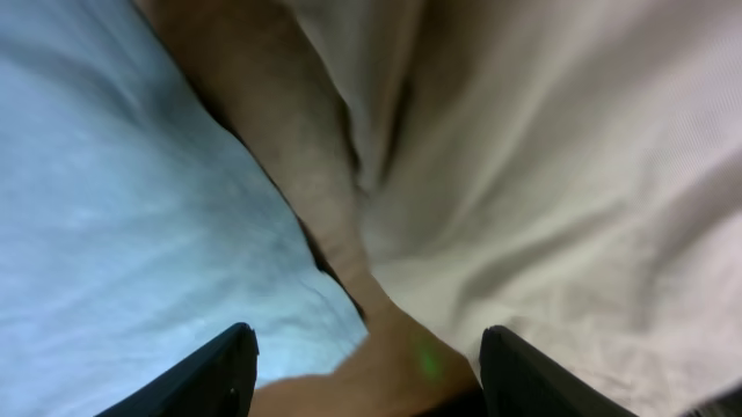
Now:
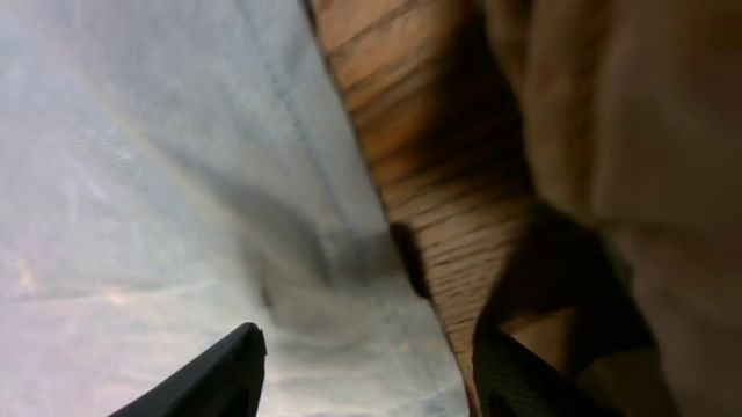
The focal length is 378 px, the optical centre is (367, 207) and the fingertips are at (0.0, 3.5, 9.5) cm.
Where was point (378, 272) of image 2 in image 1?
[181, 105]
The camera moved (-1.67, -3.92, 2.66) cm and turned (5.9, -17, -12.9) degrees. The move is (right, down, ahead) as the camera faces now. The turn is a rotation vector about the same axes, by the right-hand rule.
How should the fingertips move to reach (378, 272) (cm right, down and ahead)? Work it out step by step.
Same point in image 1: (181, 105)
Lens distortion: small
Without the rotation = (181, 105) rotated by (-5.9, 17, 12.9) degrees = (327, 130)
Shift in y = 130 - 272 = -142 px
Pixels from centre = 130 - 207 = -77 px
Depth = (focal length · move down - pixels from centre · move ahead) / shift = (378 · (-3.92) - (-77) · 2.66) / (-142) = (-1481.76 - (-204.82)) / (-142) = -1276.94 / (-142) = 9.0 cm
Right of the camera = (x - centre x) · depth / focal length = (378 - 367) · 9.0 / 378 = 0.3 cm
Down from the camera = (y - centre y) · depth / focal length = (272 - 207) · 9.0 / 378 = 1.5 cm
From the fingertips = (right, down, depth) - fingertips = (0.3, 1.5, 9.0) - (0.0, 3.5, 9.5) = (0.3, -2.0, -0.5) cm
Between the fingers? no
